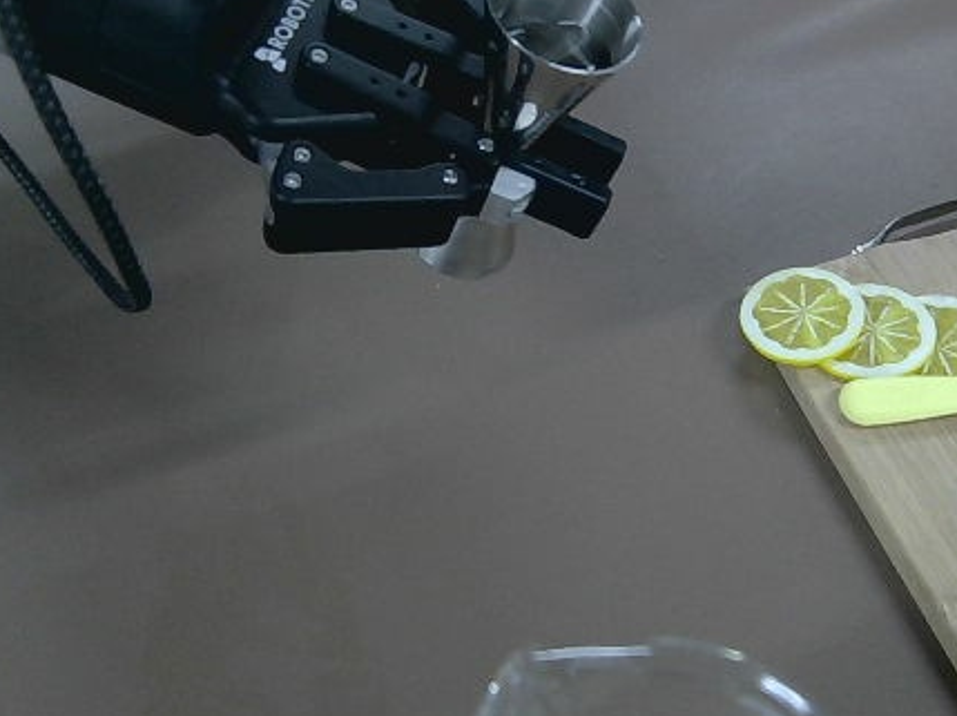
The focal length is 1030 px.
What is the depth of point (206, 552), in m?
0.469
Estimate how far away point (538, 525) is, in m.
0.462
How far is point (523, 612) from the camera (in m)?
0.437
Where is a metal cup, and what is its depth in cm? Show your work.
Pixel: (569, 23)
Edge pixels: (499, 47), (639, 44)
Apparent span = √((639 − 499)² + (47 − 44)²) = 140 px
Actual span ≈ 4.4 cm
Depth = focal length × actual span / apparent span = 1030 × 4.4 / 140 = 32.4 cm
